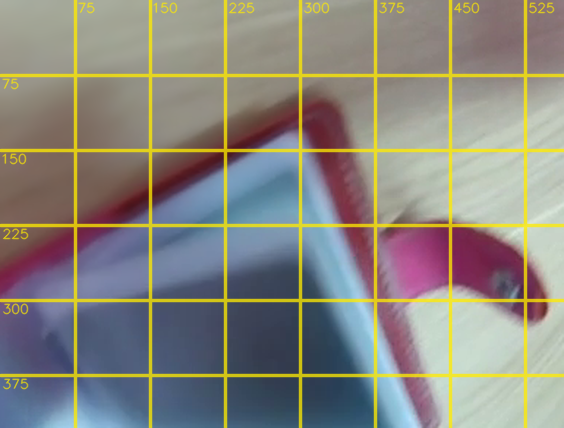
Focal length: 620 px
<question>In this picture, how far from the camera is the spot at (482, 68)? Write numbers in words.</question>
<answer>seven inches</answer>
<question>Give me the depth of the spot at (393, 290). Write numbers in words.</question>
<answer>six inches</answer>
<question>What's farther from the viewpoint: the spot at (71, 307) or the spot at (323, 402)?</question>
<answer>the spot at (323, 402)</answer>
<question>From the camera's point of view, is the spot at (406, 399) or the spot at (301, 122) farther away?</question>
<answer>the spot at (406, 399)</answer>
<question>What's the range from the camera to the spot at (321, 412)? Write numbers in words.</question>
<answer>six inches</answer>
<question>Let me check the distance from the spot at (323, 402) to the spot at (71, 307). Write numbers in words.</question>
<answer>three inches</answer>
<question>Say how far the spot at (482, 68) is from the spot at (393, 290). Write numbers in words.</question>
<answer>three inches</answer>
